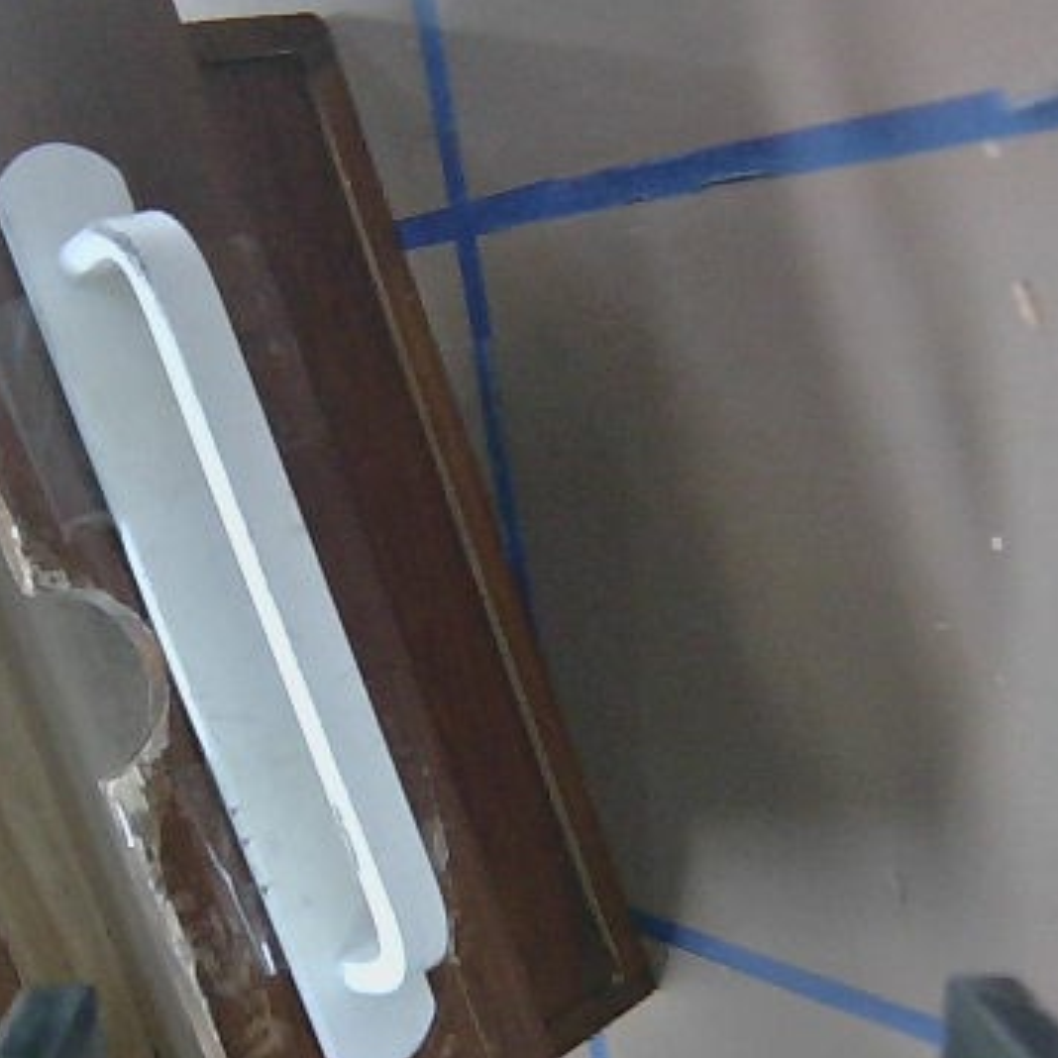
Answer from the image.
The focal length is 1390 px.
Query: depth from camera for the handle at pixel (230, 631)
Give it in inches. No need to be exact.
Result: Relative to the camera, the handle at pixel (230, 631) sits at a depth of 11 inches.
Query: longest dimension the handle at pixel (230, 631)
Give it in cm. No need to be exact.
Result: Tip to tip, the handle at pixel (230, 631) measures about 21 centimetres.
